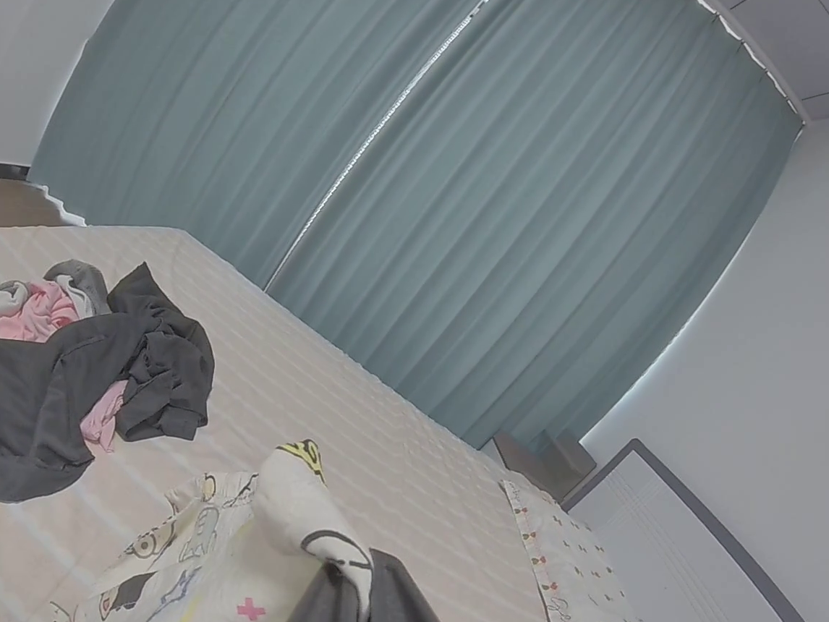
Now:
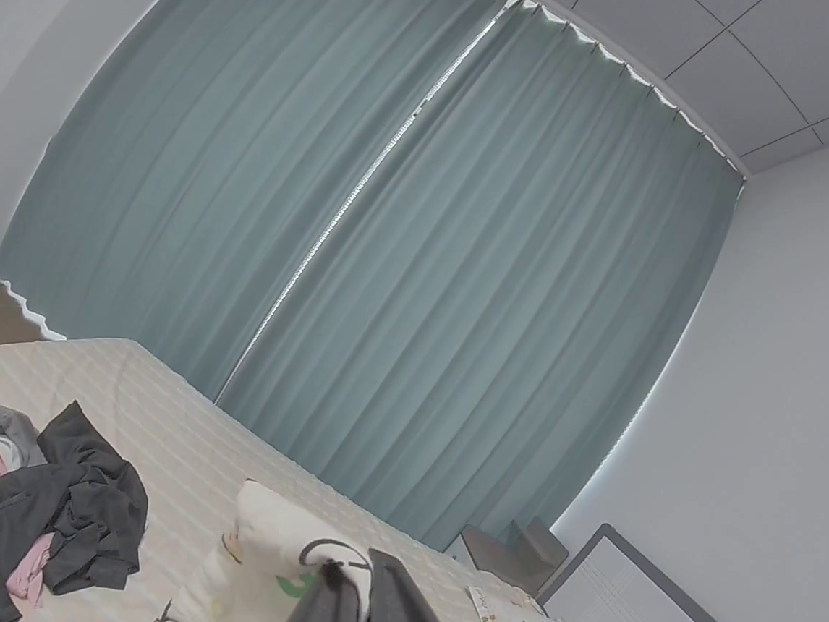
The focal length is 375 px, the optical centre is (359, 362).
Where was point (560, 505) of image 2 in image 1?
[592, 419]
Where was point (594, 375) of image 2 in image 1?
[637, 293]
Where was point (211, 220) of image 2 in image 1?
[259, 114]
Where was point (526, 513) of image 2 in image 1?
[558, 424]
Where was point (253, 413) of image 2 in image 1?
[302, 301]
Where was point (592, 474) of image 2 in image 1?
[625, 392]
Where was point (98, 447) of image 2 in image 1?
[166, 307]
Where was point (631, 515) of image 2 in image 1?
[664, 435]
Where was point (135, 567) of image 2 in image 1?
[204, 420]
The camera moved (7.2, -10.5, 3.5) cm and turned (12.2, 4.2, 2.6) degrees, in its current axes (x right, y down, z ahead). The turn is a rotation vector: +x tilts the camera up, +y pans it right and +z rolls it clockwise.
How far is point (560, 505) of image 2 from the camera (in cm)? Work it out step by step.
In image 1: (592, 419)
Lens distortion: too large to triangulate
Depth ≈ 162.1 cm
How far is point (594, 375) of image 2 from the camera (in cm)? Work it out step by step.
In image 1: (637, 293)
Lens distortion: too large to triangulate
Depth ≈ 155.8 cm
